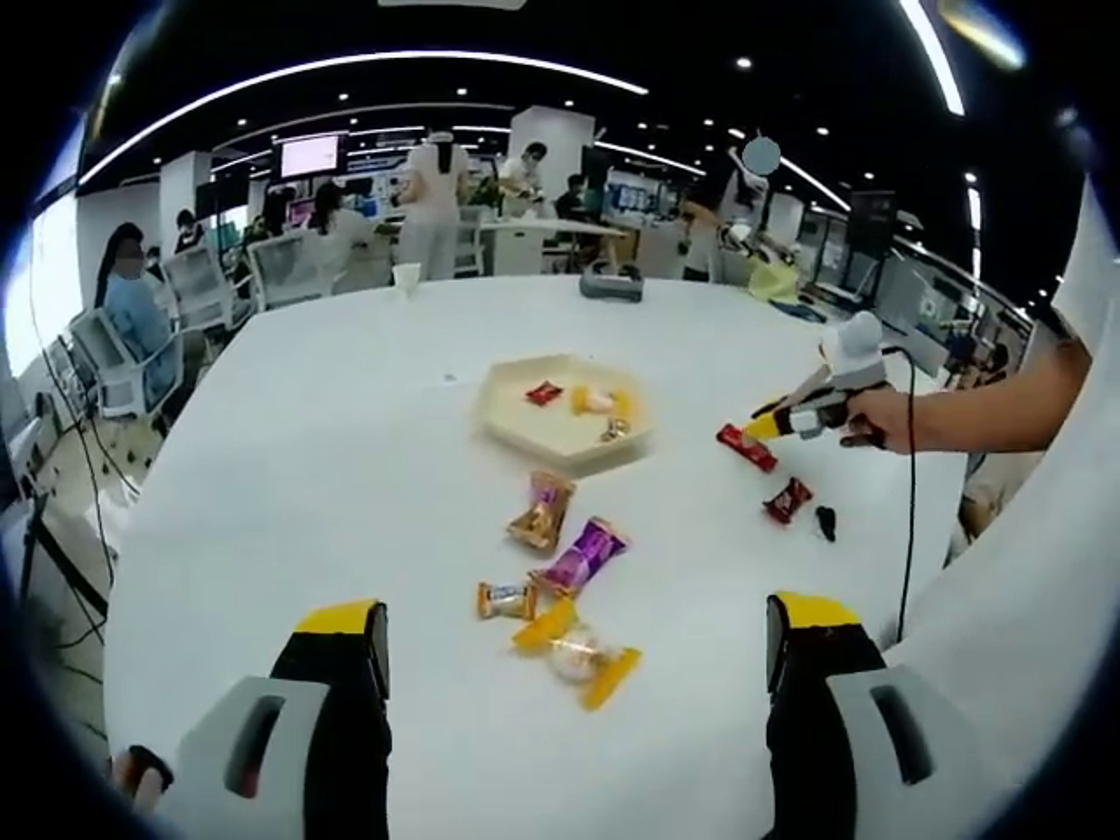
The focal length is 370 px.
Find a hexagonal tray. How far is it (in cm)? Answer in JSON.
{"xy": [550, 433], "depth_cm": 45.6}
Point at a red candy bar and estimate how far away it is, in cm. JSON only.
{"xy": [756, 454], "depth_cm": 45.6}
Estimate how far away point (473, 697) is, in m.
0.20
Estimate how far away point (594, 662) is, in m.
0.23
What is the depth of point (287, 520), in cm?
29.6
